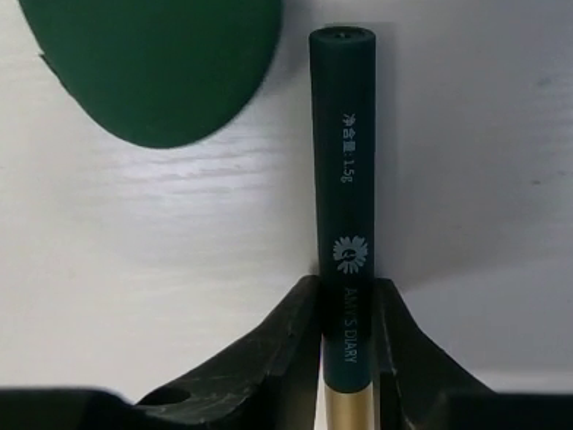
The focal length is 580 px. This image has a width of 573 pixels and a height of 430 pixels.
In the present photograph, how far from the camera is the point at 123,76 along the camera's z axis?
118mm

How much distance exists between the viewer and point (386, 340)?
0.324 ft

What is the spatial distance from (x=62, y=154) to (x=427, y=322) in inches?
3.94

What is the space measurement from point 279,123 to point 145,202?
40mm

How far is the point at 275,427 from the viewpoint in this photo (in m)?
0.07

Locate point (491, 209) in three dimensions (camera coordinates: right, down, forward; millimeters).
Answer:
(49, -1, 132)

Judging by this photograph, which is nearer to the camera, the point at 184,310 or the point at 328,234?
the point at 328,234

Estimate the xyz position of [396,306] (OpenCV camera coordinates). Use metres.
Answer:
(0.023, 0.019, 0.119)

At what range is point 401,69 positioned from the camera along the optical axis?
117mm

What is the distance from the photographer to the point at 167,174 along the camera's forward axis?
13.8cm

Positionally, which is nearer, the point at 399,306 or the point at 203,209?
the point at 399,306

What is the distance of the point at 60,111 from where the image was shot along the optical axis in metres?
0.13

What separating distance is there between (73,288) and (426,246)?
0.09 meters

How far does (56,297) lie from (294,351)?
92 millimetres

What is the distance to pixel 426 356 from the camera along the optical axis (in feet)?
0.30

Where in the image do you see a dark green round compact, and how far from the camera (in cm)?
[146,10], 11.3 cm

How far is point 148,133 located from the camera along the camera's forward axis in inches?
4.87

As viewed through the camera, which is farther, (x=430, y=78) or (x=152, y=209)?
(x=152, y=209)
